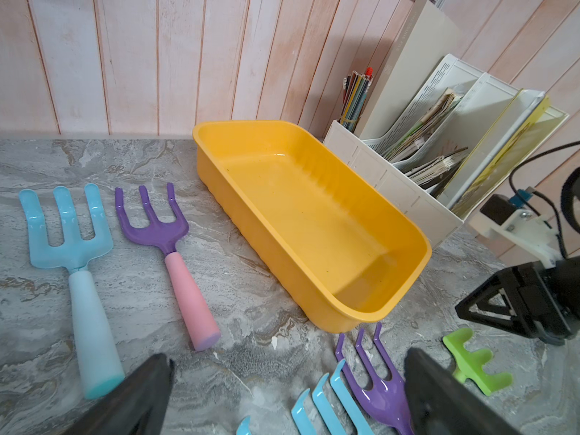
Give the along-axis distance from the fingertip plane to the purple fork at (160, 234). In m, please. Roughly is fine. 0.19 metres
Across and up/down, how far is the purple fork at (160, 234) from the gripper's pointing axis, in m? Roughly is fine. left 0.15 metres, down 0.05 metres
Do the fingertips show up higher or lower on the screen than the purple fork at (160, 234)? lower
